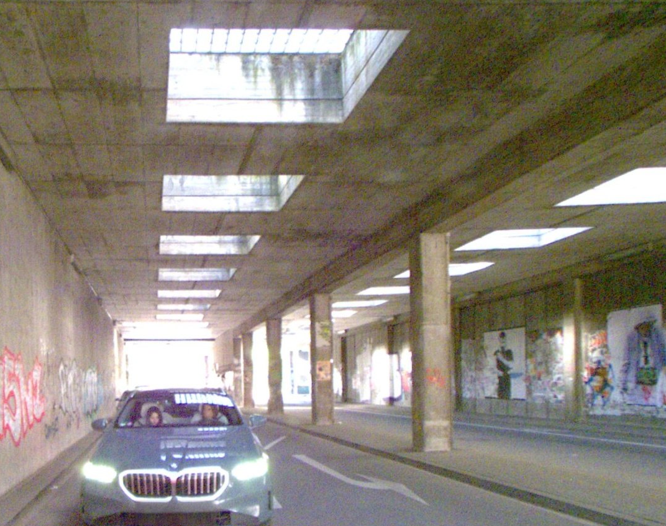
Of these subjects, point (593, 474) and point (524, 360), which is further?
point (524, 360)

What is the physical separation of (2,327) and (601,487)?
28.2 ft

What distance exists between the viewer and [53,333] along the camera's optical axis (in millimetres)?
10752

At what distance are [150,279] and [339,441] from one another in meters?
7.76

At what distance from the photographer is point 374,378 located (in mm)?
36490

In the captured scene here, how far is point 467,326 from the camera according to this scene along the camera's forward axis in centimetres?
2709

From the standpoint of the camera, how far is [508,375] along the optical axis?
24.1 metres

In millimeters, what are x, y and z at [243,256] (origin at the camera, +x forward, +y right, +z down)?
(15185, -2415, -223)

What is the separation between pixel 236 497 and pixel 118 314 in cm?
2276

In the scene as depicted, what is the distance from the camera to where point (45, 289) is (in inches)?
399

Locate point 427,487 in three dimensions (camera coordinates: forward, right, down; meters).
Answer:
(8.65, 1.33, 3.30)

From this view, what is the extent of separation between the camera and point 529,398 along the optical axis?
2278 centimetres

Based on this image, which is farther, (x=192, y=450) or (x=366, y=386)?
(x=366, y=386)

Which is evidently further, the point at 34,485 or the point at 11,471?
the point at 34,485

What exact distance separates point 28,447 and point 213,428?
3494mm

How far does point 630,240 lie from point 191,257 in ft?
35.8

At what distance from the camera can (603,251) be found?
60.8 feet

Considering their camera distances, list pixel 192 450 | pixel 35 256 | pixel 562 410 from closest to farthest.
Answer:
pixel 192 450 → pixel 35 256 → pixel 562 410

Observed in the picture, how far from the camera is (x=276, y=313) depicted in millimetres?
23547

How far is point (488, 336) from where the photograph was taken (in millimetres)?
25578

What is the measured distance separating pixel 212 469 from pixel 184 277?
1400 centimetres

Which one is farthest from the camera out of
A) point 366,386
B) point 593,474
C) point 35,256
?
point 366,386

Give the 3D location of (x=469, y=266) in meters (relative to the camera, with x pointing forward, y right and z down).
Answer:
(18.81, 3.61, 0.23)
